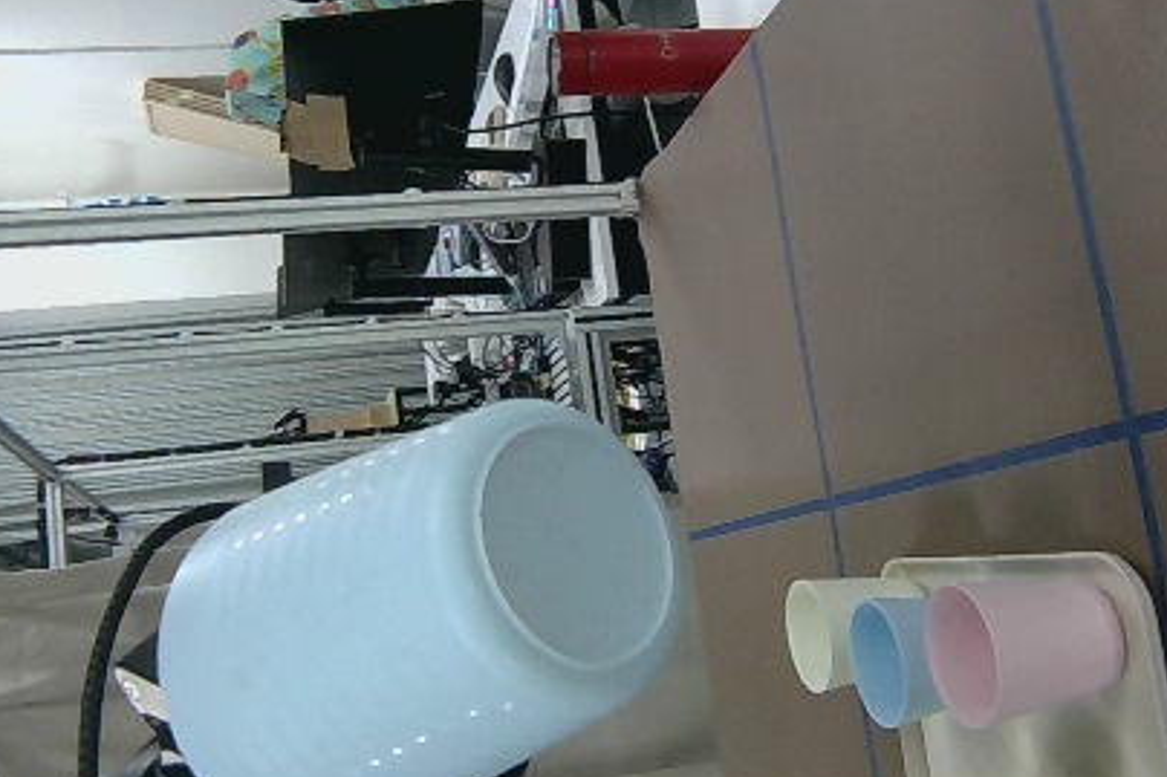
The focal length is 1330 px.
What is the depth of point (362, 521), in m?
0.256
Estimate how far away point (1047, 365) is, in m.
0.756
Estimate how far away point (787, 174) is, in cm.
109.4
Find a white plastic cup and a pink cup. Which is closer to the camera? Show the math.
White plastic cup: at (431, 608), depth: about 23.9 cm
Pink cup: at (1015, 645), depth: about 67.4 cm
Comparison: 23.9 < 67.4
Closer to the camera: white plastic cup
